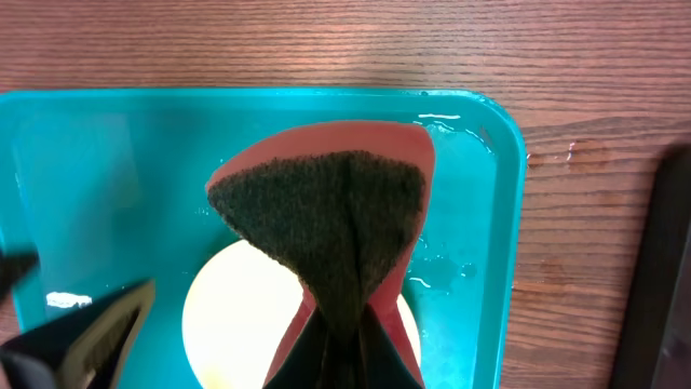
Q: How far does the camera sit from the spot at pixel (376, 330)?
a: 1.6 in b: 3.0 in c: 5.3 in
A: b: 3.0 in
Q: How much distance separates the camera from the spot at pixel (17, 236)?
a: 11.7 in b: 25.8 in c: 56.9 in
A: a: 11.7 in
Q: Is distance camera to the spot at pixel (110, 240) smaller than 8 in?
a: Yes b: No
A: b: No
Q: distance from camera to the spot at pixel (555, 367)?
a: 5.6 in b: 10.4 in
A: b: 10.4 in
